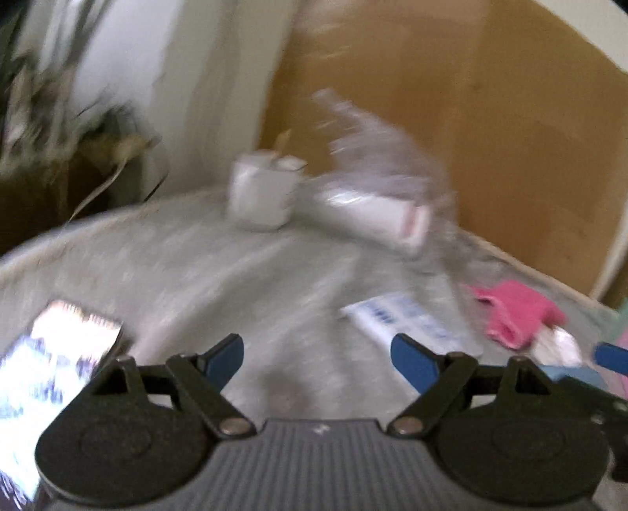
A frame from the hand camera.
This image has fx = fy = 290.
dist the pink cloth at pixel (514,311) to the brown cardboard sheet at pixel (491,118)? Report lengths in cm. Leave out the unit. 30.3
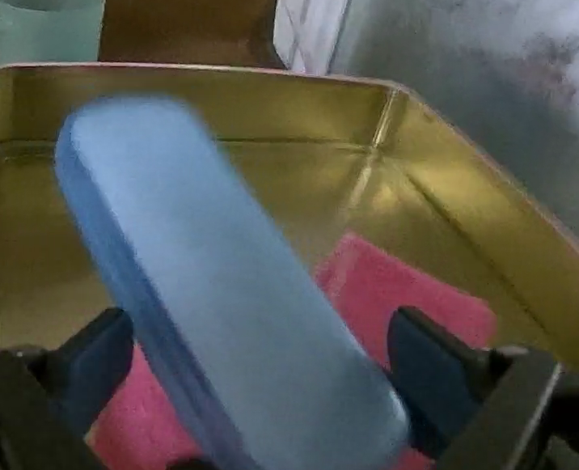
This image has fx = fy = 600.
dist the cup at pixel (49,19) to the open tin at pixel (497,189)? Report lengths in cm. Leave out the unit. 31.1
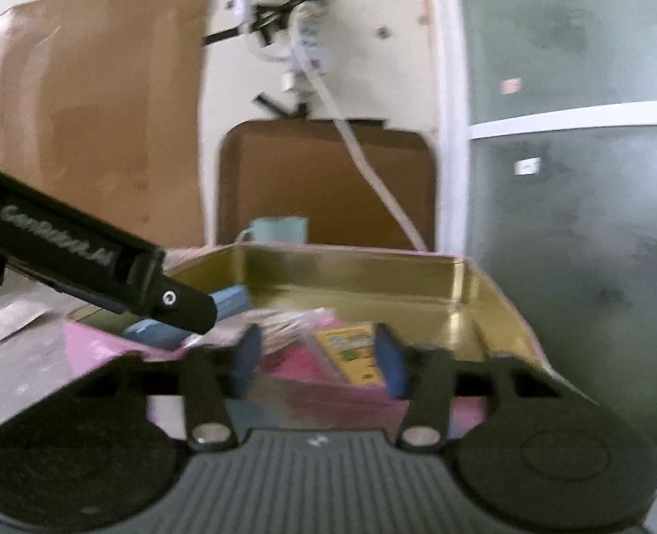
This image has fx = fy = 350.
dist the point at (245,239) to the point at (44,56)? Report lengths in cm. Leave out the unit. 49.4
